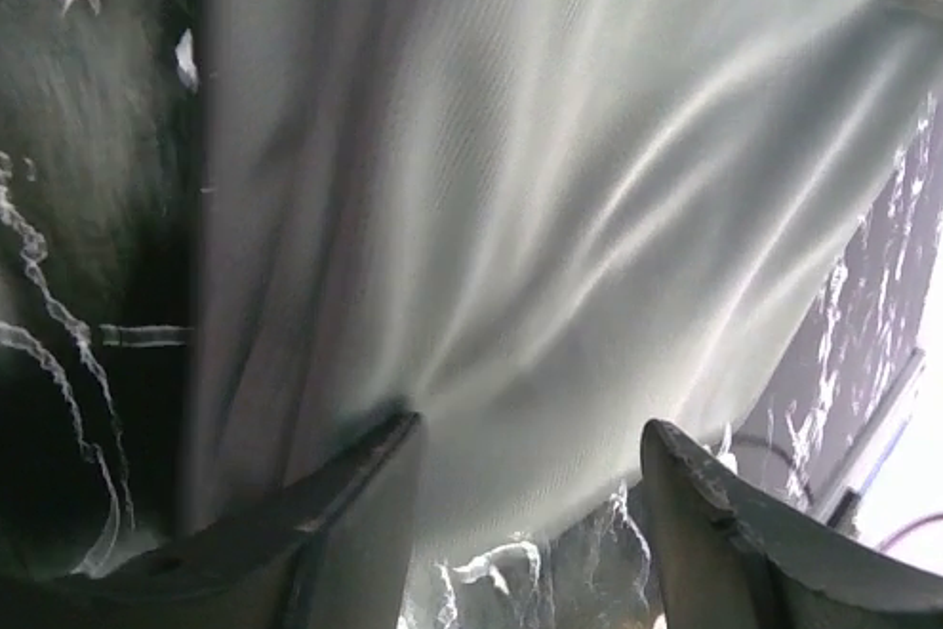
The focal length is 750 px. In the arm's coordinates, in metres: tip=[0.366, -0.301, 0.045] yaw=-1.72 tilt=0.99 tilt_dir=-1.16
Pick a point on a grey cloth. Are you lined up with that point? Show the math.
Grey cloth: at (557, 138)
Where the gripper would land if it went straight down: (467, 410)
Offset right in the picture ≈ 0.021 m
Offset up in the picture ≈ 0.055 m
Picture right, in the arm's axes = (cos(yaw), sin(yaw)) = (cos(-1.72), sin(-1.72)) = (-0.149, -0.989)
Picture up, in the arm's axes = (-sin(yaw), cos(yaw)) = (0.989, -0.149)
Move = offset right * picture right + offset up * picture up = 0.021 * (-0.149, -0.989) + 0.055 * (0.989, -0.149) = (0.051, -0.029) m
Goal = tip + move = (0.366, -0.301) + (0.051, -0.029) = (0.417, -0.330) m
Length of the move = sqrt(0.051^2 + (-0.029)^2) = 0.059 m
Lined up (within 0.02 m)? 0.059 >= 0.02, so no
